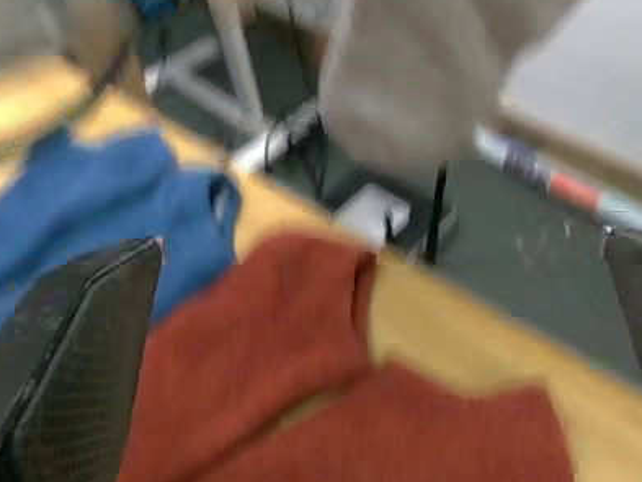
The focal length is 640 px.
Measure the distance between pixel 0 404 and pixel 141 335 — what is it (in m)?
0.03

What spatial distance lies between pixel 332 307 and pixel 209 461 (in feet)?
0.28

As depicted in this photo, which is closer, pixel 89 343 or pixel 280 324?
pixel 89 343

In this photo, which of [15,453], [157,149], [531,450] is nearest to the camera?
[15,453]

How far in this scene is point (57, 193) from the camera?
0.39 m

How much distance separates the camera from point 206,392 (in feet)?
0.94

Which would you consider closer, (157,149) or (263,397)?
(263,397)

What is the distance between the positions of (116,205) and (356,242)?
5.87 inches

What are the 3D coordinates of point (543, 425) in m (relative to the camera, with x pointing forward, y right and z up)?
(0.262, 0.089, -0.074)

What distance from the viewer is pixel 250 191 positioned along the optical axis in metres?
0.37

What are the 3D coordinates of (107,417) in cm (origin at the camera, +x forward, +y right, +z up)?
(8.1, -2.6, -2.2)

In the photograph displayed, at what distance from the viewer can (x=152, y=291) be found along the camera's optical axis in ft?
0.33

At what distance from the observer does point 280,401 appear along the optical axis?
0.28m

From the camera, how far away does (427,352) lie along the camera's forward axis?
0.30m

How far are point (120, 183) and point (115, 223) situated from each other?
0.03m

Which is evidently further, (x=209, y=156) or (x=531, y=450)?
(x=209, y=156)

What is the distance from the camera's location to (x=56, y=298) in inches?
3.01

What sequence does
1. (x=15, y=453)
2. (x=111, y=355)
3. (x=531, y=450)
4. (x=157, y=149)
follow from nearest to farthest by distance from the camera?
1. (x=15, y=453)
2. (x=111, y=355)
3. (x=531, y=450)
4. (x=157, y=149)

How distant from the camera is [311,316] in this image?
12.10 inches

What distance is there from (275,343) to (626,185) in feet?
3.28

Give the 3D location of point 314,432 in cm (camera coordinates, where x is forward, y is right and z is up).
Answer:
(27.3, -0.3, -7.9)

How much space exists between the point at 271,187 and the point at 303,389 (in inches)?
5.08

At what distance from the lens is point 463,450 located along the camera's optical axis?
261mm
